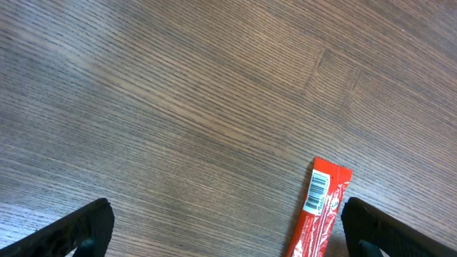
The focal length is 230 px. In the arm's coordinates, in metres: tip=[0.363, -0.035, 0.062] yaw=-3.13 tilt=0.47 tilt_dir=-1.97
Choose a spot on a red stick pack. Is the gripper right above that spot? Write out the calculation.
Red stick pack: at (330, 177)
Going straight down, the gripper lands at: (207, 172)
Gap right in the picture ~ 0.097 m
Gap up in the picture ~ -0.006 m
Picture right, in the arm's axes = (cos(yaw), sin(yaw)) = (cos(-3.13), sin(-3.13)) = (-1.000, -0.012)
Picture up, in the arm's axes = (-sin(yaw), cos(yaw)) = (0.012, -1.000)
Move = gap right * picture right + gap up * picture up = 0.097 * (-1.000, -0.012) + (-0.006) * (0.012, -1.000) = (-0.097, 0.005) m
New position = tip + move = (0.363, -0.035) + (-0.097, 0.005) = (0.266, -0.030) m
Length of the move = sqrt((-0.097)**2 + 0.005**2) = 0.097 m
Lined up (within 0.02 m)? 0.097 >= 0.02, so no
